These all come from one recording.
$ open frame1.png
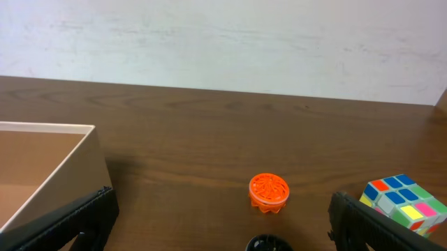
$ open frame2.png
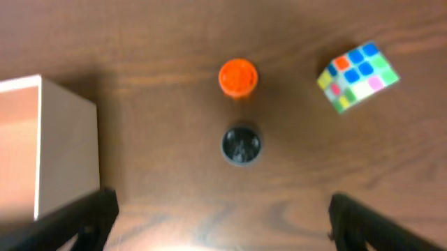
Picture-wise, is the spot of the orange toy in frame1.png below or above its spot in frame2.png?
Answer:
Below
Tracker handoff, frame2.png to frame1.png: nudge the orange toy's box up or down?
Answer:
Down
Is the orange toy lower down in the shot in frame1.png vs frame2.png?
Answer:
Yes
